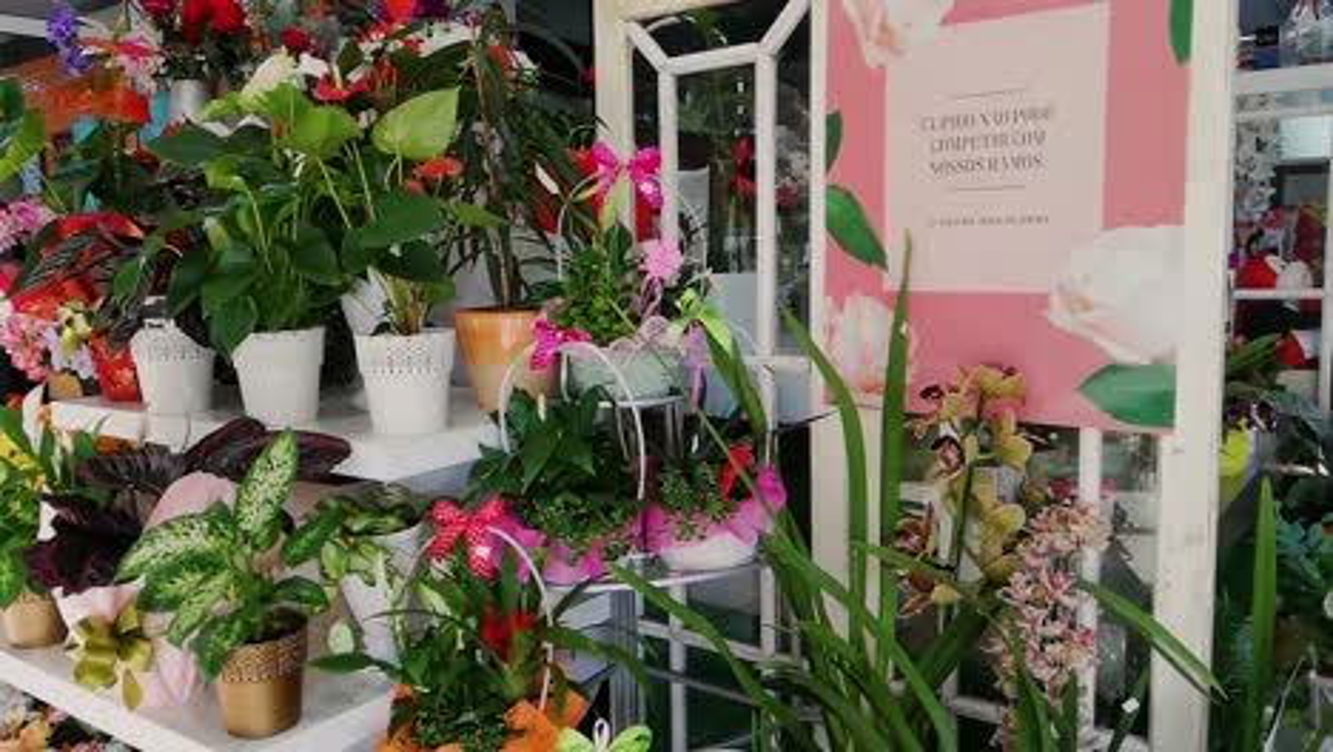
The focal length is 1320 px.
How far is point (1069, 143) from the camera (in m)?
1.609
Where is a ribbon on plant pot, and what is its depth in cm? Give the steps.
Location: (112, 653)
Edge pixels: (84, 619), (140, 699)
Size in the image = √((140 − 84)² + (699 − 619)²) = 98 px
True size ≈ 12.0 cm
Depth = focal length × true size ÷ size in the image = 1320 × 12.0 ÷ 98 = 161.6 cm
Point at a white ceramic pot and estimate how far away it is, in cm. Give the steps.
Location: (383, 593)
Edge pixels: (366, 650), (403, 531)
Size in the image = √((403 − 366)² + (650 − 531)²) = 125 px
True size ≈ 16.0 cm
Depth = focal length × true size ÷ size in the image = 1320 × 16.0 ÷ 125 = 169.0 cm
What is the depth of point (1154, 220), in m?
1.554
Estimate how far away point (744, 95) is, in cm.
196.4
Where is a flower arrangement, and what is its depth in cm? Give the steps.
Location: (622, 286)
Edge pixels: (602, 143), (636, 397)
Size in the image = √((636 − 602)² + (397 − 143)²) = 256 px
True size ≈ 33.0 cm
Depth = focal length × true size ÷ size in the image = 1320 × 33.0 ÷ 256 = 170.2 cm
